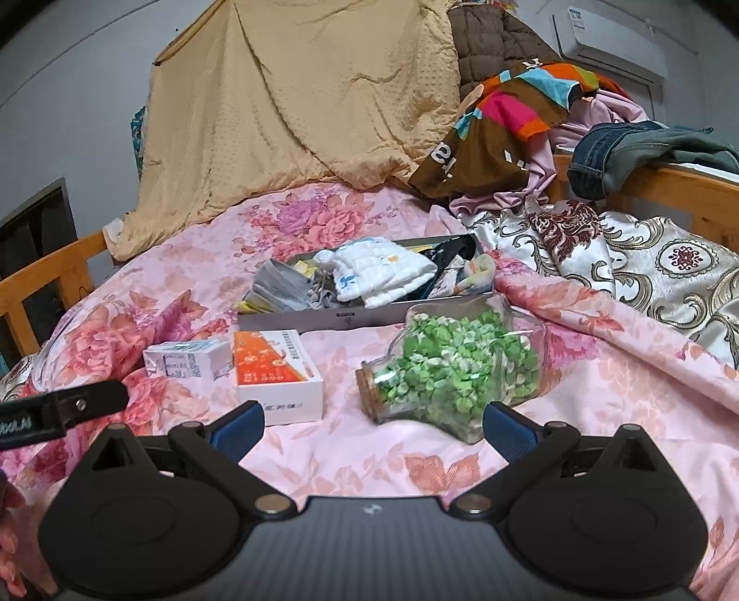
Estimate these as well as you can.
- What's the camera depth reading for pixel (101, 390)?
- About 135 millimeters.
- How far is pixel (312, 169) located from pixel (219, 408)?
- About 792 millimeters.
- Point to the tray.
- (324, 319)
